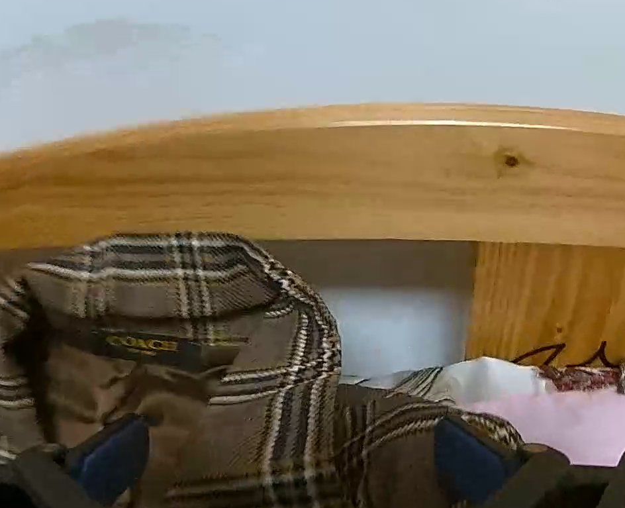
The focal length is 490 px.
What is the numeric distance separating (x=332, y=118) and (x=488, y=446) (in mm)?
139

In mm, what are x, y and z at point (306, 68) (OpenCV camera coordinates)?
(-3, -99, 249)

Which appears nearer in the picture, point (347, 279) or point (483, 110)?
point (483, 110)

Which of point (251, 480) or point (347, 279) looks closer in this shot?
point (251, 480)

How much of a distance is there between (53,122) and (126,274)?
0.467ft

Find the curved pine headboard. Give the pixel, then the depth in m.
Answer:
(353, 175), 0.199 m

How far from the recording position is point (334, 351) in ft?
0.575

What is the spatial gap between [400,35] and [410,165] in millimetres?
87

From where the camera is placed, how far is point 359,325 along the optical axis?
0.913ft

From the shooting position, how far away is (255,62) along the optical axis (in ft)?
0.825

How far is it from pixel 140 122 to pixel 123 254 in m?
0.096

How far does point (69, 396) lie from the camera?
0.747ft

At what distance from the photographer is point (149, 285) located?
225mm

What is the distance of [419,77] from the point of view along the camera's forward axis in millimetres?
240

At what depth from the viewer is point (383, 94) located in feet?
0.812

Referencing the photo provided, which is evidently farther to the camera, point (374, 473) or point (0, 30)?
point (0, 30)

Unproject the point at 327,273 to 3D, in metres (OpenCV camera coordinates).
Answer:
(0.008, 0.011, 0.264)

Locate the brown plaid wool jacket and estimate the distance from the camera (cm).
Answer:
[260, 406], 17.2 cm

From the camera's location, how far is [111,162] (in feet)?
0.709
